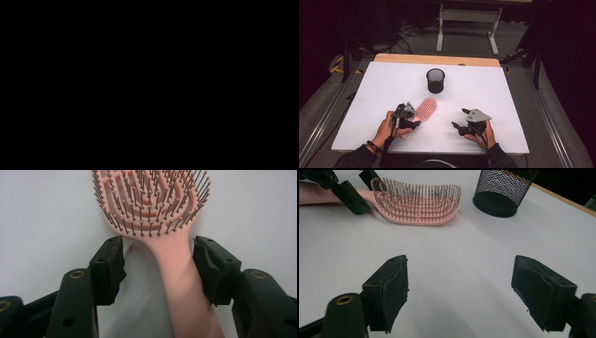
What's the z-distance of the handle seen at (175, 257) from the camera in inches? 3.1 inches
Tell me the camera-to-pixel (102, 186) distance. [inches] 3.9 inches
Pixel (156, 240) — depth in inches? 3.3 inches
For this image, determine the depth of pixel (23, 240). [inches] 4.5 inches
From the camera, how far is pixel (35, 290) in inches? 4.1 inches
